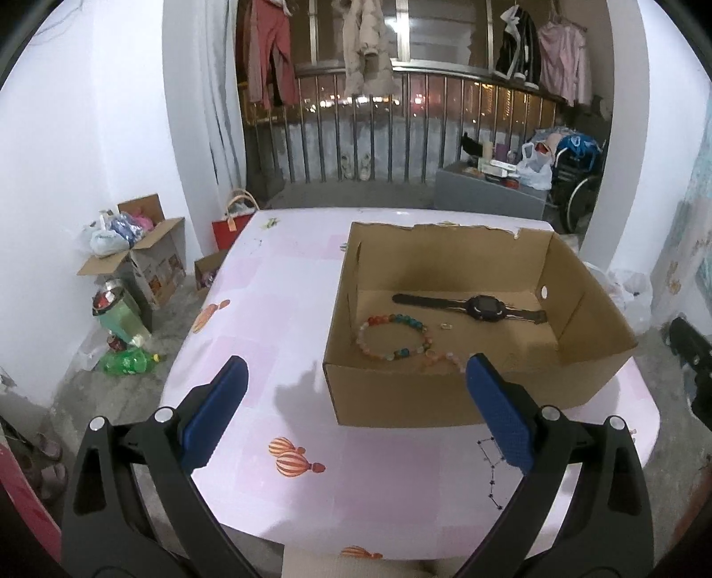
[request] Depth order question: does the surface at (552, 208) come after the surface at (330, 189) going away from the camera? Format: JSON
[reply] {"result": false}
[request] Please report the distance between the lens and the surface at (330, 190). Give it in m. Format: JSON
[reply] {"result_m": 2.11}
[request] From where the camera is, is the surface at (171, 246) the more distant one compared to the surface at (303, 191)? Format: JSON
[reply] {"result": false}
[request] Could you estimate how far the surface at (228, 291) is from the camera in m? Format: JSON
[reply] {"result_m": 0.42}
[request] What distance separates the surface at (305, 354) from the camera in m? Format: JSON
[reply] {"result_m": 0.32}
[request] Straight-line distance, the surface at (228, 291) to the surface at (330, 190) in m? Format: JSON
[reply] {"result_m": 1.85}
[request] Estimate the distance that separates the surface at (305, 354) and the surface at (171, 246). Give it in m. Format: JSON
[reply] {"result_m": 1.21}
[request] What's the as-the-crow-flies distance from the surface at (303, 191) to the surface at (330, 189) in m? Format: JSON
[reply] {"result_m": 0.22}
